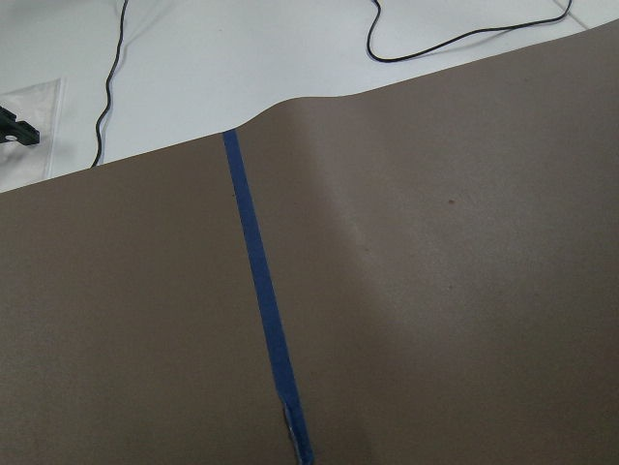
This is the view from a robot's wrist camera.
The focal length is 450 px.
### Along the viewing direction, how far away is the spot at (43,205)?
approx. 0.312 m

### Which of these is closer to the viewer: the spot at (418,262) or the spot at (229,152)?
the spot at (418,262)

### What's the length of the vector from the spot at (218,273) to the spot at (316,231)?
approx. 0.068 m

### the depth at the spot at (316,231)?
approx. 0.292 m

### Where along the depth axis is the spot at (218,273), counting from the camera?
approx. 0.277 m

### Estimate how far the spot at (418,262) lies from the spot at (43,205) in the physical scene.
approx. 0.257 m

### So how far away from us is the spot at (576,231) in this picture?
approx. 0.284 m

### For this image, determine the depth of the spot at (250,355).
approx. 0.248 m

